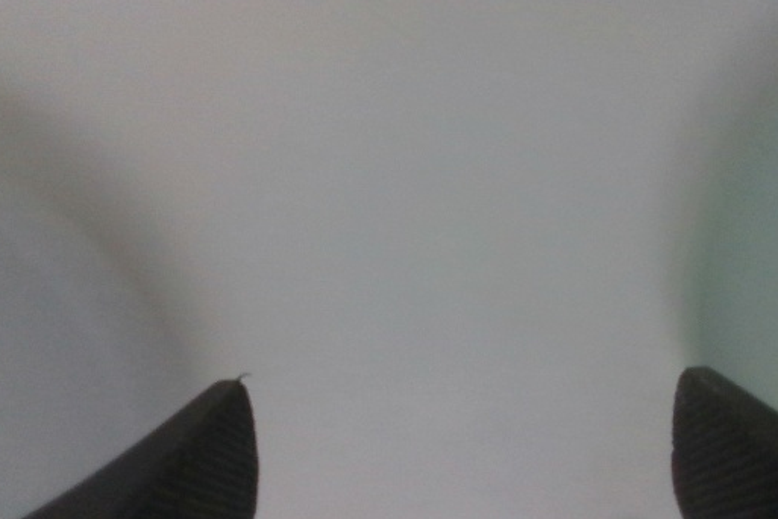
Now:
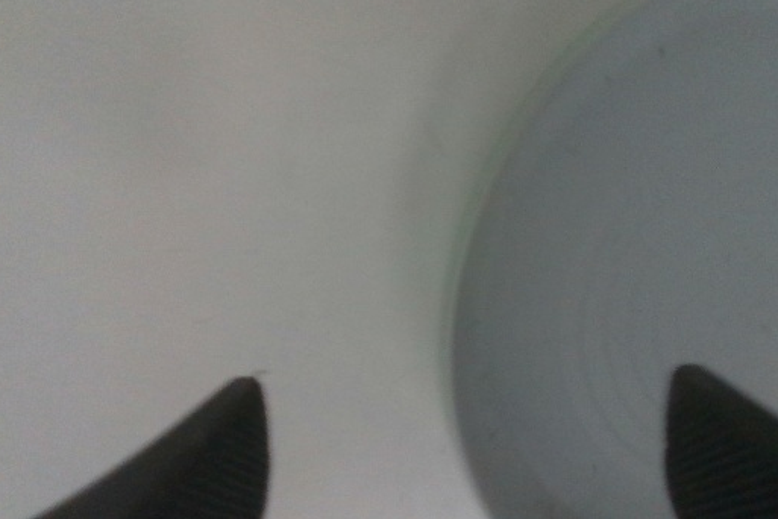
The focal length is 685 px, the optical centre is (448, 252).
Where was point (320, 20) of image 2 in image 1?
[687, 22]
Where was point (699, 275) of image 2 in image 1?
out of view
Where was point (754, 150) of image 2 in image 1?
out of view
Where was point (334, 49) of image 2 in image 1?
[690, 42]
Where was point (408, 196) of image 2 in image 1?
[709, 152]
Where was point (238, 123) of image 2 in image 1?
[615, 76]
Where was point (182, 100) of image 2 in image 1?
[586, 54]
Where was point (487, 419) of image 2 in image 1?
[720, 329]
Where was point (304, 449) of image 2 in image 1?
[587, 313]
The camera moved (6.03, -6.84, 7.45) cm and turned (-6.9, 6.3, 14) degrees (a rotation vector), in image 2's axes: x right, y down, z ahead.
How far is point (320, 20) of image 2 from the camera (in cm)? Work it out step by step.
Match in image 1: (687, 22)
Lens distortion: small
Corrected for the turn = (687, 22) rotated by (6.9, -6.3, -14) degrees = (543, -110)
Disparity in x = 543 − 320 = 223 px
Pixels from centre = 543 − 448 = 95 px
Depth = (focal length × move right − pixels from centre × move ahead) / disparity = (685 × 6.03 − 95 × 7.45) / 223 = (4130.55 − 707.75) / 223 = 3422.8 / 223 = 15.3 cm
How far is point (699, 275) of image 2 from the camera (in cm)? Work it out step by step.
Match in image 1: out of view, so can't triangulate
Depth ≈ 18.8 cm
